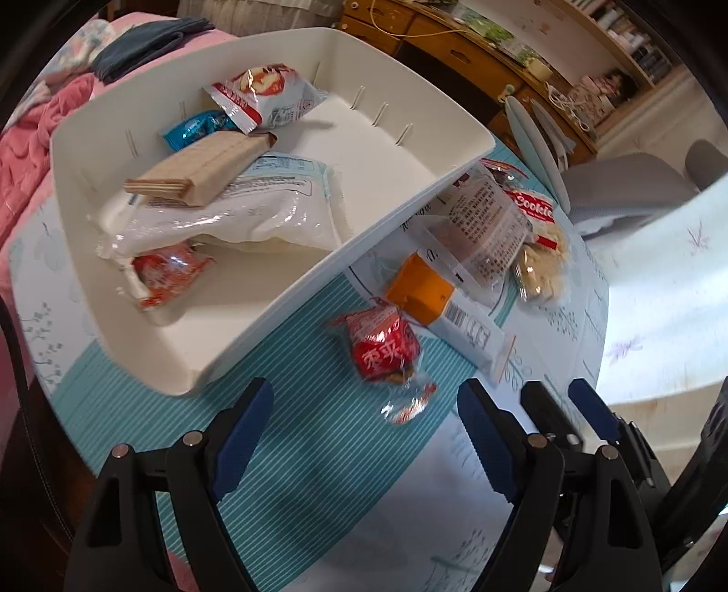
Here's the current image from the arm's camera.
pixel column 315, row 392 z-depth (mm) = 186
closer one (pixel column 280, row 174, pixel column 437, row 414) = pixel column 280, row 174
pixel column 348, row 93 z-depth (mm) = 271
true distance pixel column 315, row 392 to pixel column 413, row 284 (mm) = 110
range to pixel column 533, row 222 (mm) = 276
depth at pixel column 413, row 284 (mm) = 216
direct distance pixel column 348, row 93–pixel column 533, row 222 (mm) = 274
